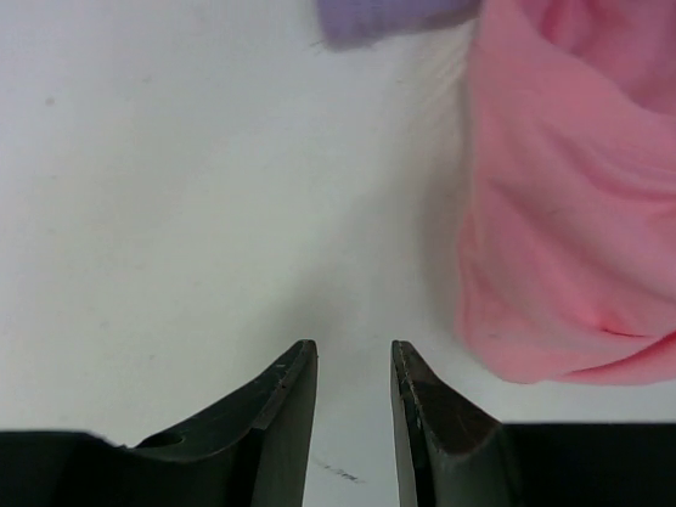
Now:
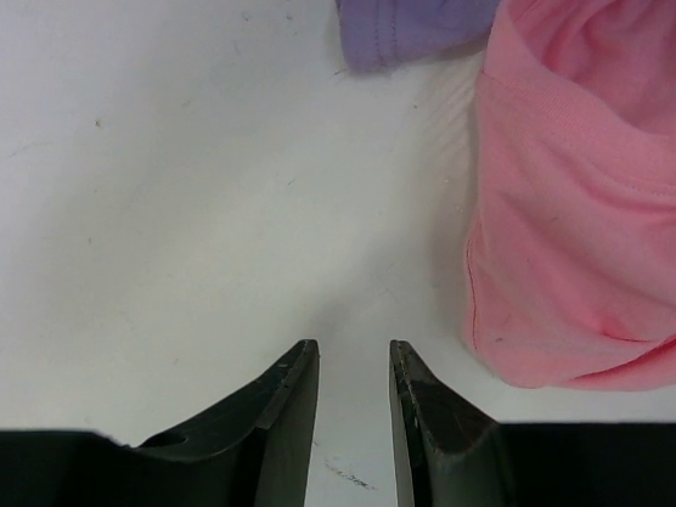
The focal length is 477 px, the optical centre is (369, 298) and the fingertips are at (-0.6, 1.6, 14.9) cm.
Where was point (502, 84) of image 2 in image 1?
[497, 60]
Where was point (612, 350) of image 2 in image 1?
[610, 346]
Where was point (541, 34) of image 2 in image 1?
[539, 1]
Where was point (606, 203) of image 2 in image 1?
[609, 192]
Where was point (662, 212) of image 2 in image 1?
[669, 200]
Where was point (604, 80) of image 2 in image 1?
[608, 53]
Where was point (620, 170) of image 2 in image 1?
[626, 156]
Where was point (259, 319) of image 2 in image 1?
[240, 313]
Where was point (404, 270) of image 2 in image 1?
[391, 261]
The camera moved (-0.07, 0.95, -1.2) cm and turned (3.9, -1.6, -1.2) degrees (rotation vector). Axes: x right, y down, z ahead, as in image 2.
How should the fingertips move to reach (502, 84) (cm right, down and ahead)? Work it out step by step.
Match in image 1: (497, 60)
Lens distortion: small
With the camera's turn undone = (497, 60) rotated by (-3.9, 1.6, 1.2) degrees = (512, 100)
Parallax in y = 100 - 84 = 16 px
Pixels from centre = 100 - 298 = -198 px
Depth = (focal length · move down - pixels from centre · move ahead) / parallax = (477 · 0.95 - (-198) · (-1.2)) / 16 = (453.15 - 237.6) / 16 = 215.55 / 16 = 13.5 cm
Right of the camera = (x - centre x) · depth / focal length = (502 - 369) · 13.5 / 477 = 3.8 cm
Down from the camera = (y - centre y) · depth / focal length = (84 - 298) · 13.5 / 477 = -6.1 cm
Offset = (right, down, depth) - fingertips = (3.8, -6.1, 13.5) - (-0.6, 1.6, 14.9) = (4.4, -7.7, -1.4) cm
Would the fingertips close on that exact spot? no
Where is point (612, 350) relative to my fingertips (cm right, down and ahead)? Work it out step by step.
Match in image 1: (610, 346)
Lens distortion: small
With the camera's turn undone = (610, 346) rotated by (-3.9, 1.6, 1.2) degrees = (628, 385)
Parallax in y = 385 - 350 = 35 px
Pixels from centre = 385 - 298 = 87 px
Depth = (focal length · move down - pixels from centre · move ahead) / parallax = (477 · 0.95 - 87 · (-1.2)) / 35 = (453.15 - (-104.4)) / 35 = 557.55 / 35 = 15.9 cm
Right of the camera = (x - centre x) · depth / focal length = (612 - 369) · 15.9 / 477 = 8.1 cm
Down from the camera = (y - centre y) · depth / focal length = (350 - 298) · 15.9 / 477 = 1.7 cm
Offset = (right, down, depth) - fingertips = (8.1, 1.7, 15.9) - (-0.6, 1.6, 14.9) = (8.7, 0.1, 1.0) cm
Would the fingertips close on that exact spot? no
